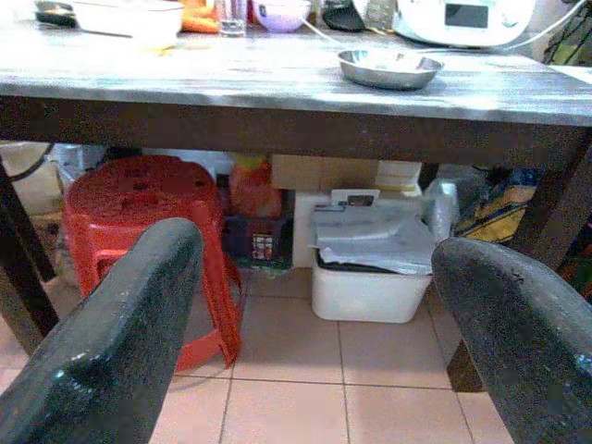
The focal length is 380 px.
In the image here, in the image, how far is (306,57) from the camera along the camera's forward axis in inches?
26.46

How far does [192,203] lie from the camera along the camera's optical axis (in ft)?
2.444

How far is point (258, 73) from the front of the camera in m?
0.567

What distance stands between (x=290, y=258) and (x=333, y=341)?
1.091 ft

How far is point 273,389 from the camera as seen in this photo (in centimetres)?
93.0

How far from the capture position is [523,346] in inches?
2.79

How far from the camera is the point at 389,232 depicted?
1007 millimetres

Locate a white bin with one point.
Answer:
(370, 278)

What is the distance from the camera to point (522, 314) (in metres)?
0.072

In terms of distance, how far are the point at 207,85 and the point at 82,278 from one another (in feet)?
1.625

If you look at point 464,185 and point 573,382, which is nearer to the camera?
point 573,382

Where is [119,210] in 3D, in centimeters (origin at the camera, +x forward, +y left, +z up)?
(71.3, 34.3, 2.2)

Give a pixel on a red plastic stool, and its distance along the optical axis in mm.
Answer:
[149,198], 749 mm

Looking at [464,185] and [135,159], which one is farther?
[464,185]

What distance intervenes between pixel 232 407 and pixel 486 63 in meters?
0.927

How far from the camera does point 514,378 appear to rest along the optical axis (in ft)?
0.241

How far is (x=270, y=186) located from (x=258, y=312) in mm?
379

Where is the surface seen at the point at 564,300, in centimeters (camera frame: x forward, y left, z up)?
(6.8, -4.8, -1.4)

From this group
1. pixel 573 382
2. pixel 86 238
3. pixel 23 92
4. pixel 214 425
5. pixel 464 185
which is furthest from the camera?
pixel 464 185
